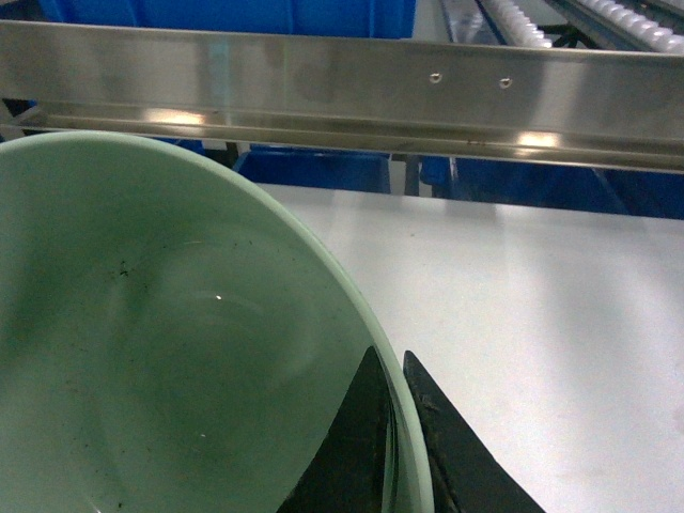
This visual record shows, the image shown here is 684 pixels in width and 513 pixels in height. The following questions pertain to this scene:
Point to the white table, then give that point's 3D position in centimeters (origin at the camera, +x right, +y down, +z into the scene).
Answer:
(533, 310), at (17.3, 4.4, 40.3)

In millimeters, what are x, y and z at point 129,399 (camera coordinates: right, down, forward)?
(-61, 38, 118)

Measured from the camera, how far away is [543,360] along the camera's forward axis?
0.370 metres

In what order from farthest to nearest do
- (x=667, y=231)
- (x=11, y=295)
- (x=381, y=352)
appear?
(x=667, y=231) → (x=11, y=295) → (x=381, y=352)

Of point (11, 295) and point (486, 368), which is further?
point (486, 368)

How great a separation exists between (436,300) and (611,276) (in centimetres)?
18.7

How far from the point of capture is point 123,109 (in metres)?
0.421

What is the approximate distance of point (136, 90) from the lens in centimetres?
39.8

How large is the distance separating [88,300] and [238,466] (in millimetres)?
60

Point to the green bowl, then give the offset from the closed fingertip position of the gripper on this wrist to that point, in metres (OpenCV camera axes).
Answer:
(160, 354), offset (-0.061, 0.002, 0.016)

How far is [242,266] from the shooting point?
0.343 feet

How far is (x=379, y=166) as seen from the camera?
3.372ft

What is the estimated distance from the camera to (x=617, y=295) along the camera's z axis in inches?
16.46

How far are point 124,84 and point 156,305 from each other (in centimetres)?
36.7

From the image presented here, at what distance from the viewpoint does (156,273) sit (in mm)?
112

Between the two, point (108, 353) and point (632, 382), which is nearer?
point (108, 353)

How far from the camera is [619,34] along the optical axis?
0.573 m

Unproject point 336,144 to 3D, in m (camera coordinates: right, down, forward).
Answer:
(-0.014, -0.115, 0.413)
